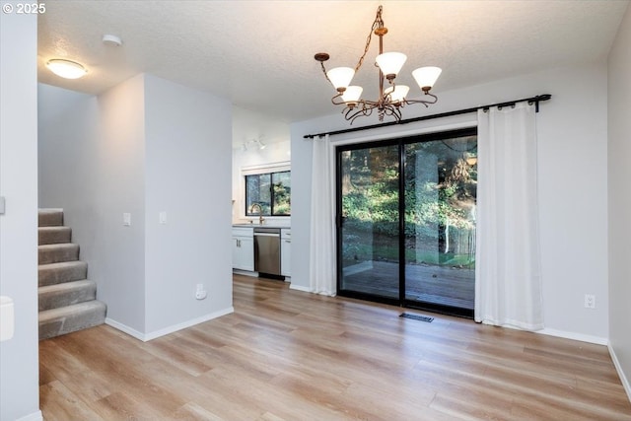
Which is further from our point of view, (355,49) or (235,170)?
(235,170)

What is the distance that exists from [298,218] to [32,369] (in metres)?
3.50

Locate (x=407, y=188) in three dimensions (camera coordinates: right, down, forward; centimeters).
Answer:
(112, -26, 407)

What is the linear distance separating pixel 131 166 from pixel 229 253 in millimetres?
1391

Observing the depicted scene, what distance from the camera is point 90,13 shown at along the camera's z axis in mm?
2123

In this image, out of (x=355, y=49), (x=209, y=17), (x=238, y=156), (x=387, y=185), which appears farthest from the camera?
(x=238, y=156)

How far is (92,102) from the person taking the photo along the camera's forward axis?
3.74 metres

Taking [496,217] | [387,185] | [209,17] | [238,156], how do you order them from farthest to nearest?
1. [238,156]
2. [387,185]
3. [496,217]
4. [209,17]

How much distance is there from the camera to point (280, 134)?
232 inches

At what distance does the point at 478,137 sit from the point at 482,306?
1738mm

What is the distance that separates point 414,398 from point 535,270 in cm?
188

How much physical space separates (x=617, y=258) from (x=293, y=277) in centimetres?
372

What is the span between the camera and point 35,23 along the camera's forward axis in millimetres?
1874

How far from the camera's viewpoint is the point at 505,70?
3.09 meters

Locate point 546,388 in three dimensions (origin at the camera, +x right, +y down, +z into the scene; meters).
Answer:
(1.55, 1.20, 2.25)

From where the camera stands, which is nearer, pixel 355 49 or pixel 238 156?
pixel 355 49

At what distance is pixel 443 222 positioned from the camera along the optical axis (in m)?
3.84

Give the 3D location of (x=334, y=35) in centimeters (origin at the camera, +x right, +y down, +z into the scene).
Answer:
(14, -127, 242)

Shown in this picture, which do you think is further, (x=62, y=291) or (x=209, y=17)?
(x=62, y=291)

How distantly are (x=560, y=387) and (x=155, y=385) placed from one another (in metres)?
2.76

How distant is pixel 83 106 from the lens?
3.88 meters

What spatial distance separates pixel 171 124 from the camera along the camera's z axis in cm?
330

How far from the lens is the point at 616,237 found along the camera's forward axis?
100.0 inches
